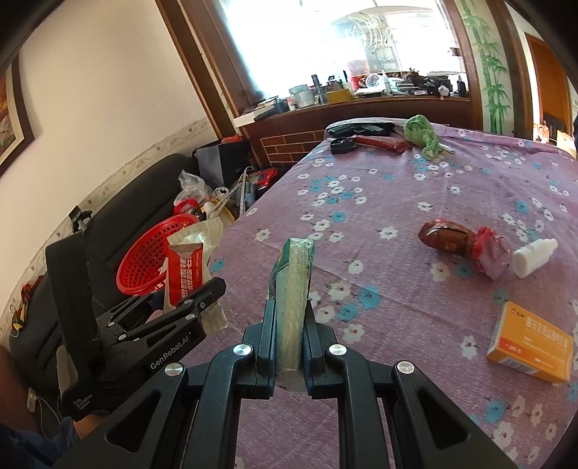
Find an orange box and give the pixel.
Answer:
(531,346)

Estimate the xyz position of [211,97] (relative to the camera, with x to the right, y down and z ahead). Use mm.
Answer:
(-497, -1030, 1186)

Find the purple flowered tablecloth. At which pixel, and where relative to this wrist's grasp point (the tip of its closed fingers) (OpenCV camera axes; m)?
(397, 202), offset (0.165, -0.105, 0.164)

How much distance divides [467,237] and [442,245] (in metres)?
0.031

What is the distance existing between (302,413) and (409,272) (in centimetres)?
16.9

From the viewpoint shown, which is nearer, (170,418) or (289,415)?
(170,418)

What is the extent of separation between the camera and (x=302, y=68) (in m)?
0.844

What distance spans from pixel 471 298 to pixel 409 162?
31.5 centimetres

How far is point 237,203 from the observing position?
1.072 meters

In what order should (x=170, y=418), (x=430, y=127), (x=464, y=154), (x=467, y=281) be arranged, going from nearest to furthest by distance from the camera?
(x=170, y=418)
(x=467, y=281)
(x=464, y=154)
(x=430, y=127)

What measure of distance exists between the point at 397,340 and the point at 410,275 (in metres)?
0.073

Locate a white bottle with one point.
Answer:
[535, 256]

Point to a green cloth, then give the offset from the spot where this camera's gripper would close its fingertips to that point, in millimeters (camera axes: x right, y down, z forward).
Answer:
(423, 139), offset (304, -280, 247)

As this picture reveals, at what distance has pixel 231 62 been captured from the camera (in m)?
0.967

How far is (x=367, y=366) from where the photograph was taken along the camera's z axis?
2.62 inches

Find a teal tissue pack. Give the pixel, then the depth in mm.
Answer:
(292, 296), 103 mm

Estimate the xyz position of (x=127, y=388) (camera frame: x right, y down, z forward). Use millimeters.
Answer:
(-92, 81, 84)

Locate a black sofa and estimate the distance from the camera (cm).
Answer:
(119, 202), 98.7 cm

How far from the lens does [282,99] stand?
954 millimetres

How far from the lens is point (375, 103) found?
25.58 inches

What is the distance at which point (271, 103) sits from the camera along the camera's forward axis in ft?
3.245

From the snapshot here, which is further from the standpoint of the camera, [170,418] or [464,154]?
[464,154]

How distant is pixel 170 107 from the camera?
47.46 inches
